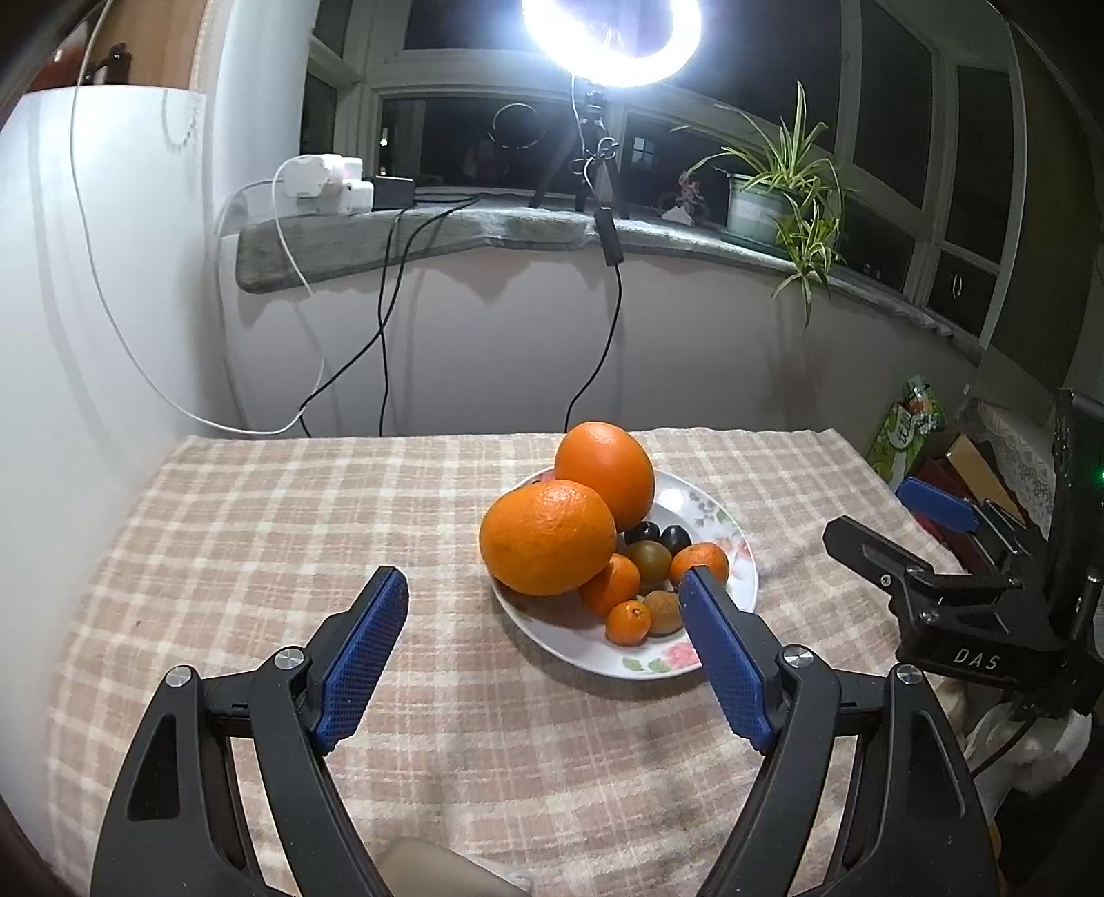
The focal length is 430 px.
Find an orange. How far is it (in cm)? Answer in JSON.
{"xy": [599, 456], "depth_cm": 26.8}
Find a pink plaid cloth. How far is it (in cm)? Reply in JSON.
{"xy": [488, 748], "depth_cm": 17.9}
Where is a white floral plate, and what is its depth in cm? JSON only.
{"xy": [561, 624], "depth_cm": 23.1}
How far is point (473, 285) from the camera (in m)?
0.47
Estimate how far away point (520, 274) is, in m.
0.47
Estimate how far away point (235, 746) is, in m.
0.14
